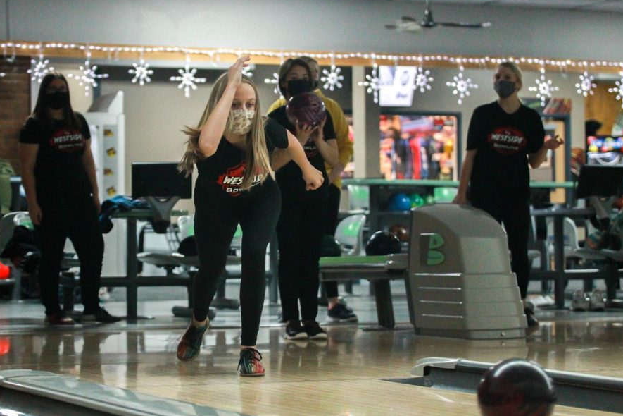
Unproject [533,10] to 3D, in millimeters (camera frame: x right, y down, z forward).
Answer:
(2460, -2184, 11426)

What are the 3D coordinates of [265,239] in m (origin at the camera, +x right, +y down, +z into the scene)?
(-0.16, 0.11, 3.68)

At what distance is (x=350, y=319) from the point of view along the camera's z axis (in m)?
6.22

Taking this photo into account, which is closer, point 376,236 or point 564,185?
point 376,236

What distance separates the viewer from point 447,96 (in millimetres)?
15185

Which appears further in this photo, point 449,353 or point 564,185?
point 564,185

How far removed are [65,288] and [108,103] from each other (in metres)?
6.51

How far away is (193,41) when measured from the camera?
10.1 metres

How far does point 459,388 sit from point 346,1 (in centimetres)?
800

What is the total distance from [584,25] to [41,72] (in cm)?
602

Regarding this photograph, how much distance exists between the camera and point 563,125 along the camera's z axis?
1575 centimetres

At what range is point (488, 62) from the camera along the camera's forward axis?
11310mm

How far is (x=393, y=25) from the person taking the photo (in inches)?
430

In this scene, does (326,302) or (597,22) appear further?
(597,22)

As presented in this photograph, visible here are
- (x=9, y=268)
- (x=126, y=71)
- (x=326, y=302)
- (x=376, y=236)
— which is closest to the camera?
(x=376, y=236)

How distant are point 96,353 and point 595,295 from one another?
13.0ft

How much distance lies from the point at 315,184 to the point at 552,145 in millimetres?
2182

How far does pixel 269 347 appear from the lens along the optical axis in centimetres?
456

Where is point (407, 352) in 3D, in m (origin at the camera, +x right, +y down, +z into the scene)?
(0.41, 0.61, 4.38)

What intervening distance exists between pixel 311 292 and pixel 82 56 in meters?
5.69

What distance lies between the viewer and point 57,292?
6.02 meters

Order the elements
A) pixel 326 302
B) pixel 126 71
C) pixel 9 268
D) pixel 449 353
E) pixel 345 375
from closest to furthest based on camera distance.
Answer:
pixel 345 375 → pixel 449 353 → pixel 326 302 → pixel 9 268 → pixel 126 71

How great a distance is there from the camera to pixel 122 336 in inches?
210
